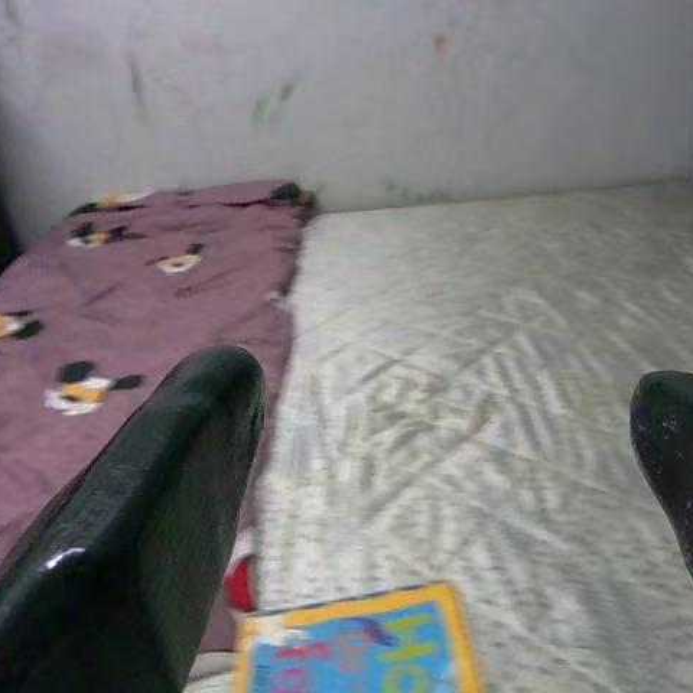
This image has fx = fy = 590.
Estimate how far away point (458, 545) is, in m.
0.570
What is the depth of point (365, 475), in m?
0.661
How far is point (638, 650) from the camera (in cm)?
46.7
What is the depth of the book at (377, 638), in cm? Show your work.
Actual span ≈ 19.2 cm
Edges: (238, 638), (468, 638)
Apparent span = 468 − 238 = 230 px
Distance = focal length × actual span ÷ apparent span = 590 × 19.2 ÷ 230 = 49.3 cm
